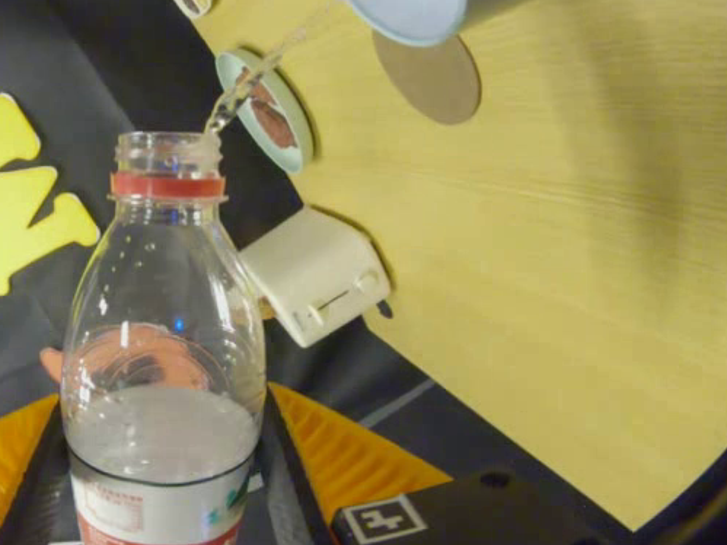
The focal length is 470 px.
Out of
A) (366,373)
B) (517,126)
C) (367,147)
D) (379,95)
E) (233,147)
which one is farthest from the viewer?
(366,373)

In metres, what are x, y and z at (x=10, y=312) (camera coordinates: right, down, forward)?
(-0.635, 0.113, 0.693)

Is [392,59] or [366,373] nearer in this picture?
[392,59]

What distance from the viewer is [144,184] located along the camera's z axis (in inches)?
3.72

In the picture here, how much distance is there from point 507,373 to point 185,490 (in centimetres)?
51.4

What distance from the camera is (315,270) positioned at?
652 millimetres

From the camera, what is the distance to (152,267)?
3.85 inches

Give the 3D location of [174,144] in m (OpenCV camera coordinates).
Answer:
(-0.042, -0.033, 0.096)

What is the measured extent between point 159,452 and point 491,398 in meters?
0.613

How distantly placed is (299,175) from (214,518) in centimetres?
70.4

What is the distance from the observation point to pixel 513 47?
25.3 centimetres

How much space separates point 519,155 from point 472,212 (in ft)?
0.358

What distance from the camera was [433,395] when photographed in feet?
3.552

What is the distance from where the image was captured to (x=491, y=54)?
27.2cm

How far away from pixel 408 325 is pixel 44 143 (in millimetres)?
728

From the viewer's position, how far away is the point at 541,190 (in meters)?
0.330

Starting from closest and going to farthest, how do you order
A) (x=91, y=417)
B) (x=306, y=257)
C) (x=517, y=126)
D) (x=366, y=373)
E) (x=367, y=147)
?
(x=91, y=417), (x=517, y=126), (x=367, y=147), (x=306, y=257), (x=366, y=373)

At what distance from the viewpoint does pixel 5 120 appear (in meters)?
0.598

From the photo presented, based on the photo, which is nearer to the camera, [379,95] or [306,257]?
[379,95]

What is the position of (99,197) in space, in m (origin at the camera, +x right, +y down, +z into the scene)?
(-0.458, -0.147, 0.717)

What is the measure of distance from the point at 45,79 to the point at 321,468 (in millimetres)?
857

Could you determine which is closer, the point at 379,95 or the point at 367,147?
the point at 379,95

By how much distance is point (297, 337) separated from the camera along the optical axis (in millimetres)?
652
